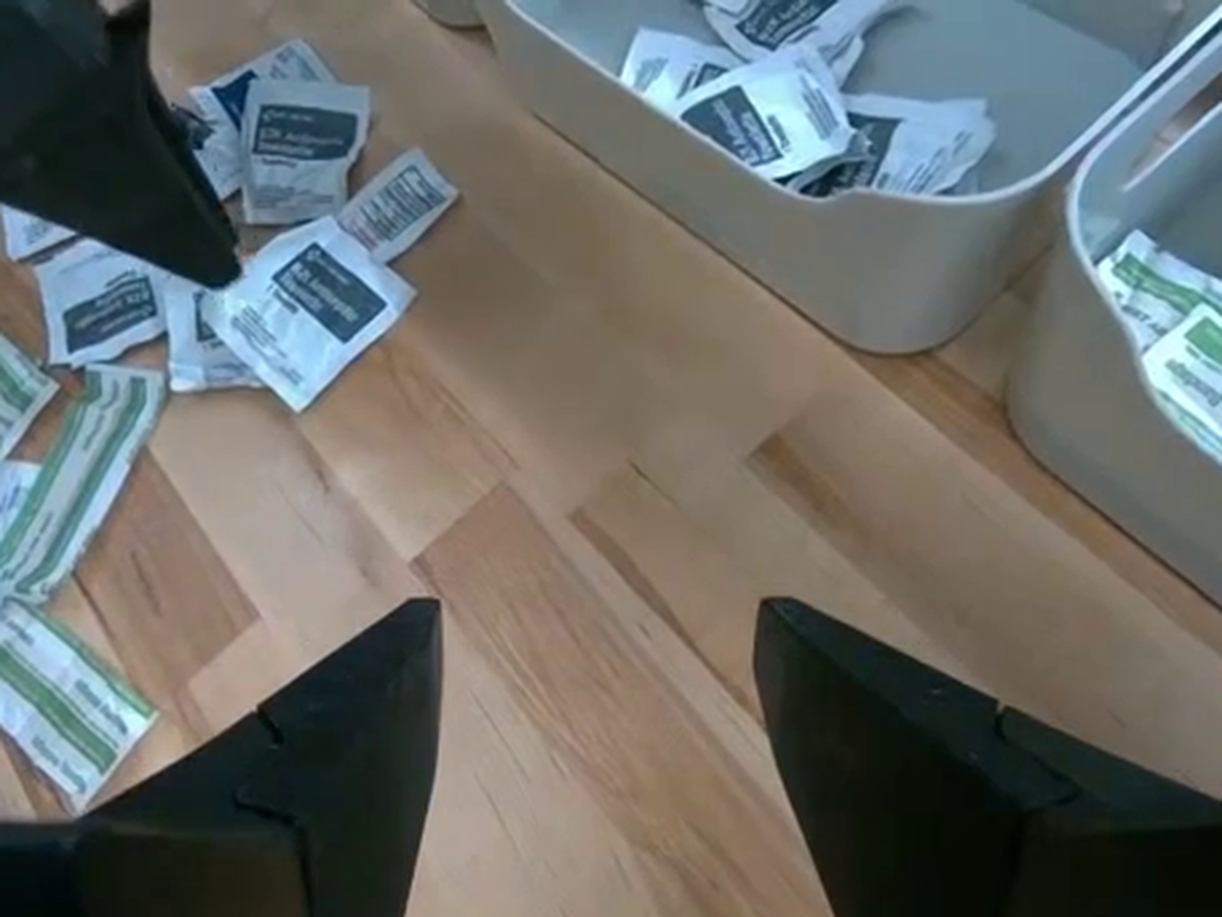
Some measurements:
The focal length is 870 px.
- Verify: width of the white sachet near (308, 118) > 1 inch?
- Yes
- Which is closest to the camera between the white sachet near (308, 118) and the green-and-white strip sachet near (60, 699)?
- The green-and-white strip sachet, by the look of it.
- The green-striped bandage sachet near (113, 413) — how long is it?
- close to 3.3 inches
